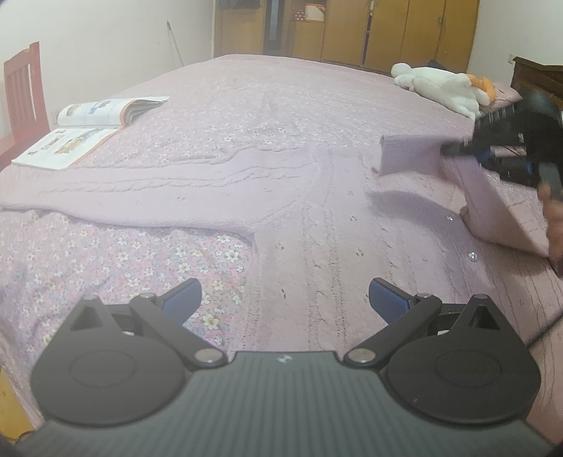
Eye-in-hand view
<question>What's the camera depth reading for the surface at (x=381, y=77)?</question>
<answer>1221 mm</answer>
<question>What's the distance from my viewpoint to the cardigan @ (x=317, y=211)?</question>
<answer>276 mm</answer>
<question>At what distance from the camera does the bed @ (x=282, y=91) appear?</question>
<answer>641 mm</answer>
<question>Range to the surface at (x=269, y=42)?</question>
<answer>2611 mm</answer>
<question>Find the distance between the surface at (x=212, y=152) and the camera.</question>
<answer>355 mm</answer>
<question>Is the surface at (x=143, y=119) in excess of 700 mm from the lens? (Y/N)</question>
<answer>N</answer>
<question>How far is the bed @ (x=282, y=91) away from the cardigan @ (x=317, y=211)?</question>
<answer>492 mm</answer>
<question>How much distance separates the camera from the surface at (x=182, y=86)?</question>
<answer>656 mm</answer>
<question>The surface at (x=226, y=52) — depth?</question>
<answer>2847 mm</answer>
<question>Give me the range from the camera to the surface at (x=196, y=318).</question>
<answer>167 mm</answer>
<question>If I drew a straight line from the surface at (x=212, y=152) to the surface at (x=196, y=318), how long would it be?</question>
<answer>252 mm</answer>
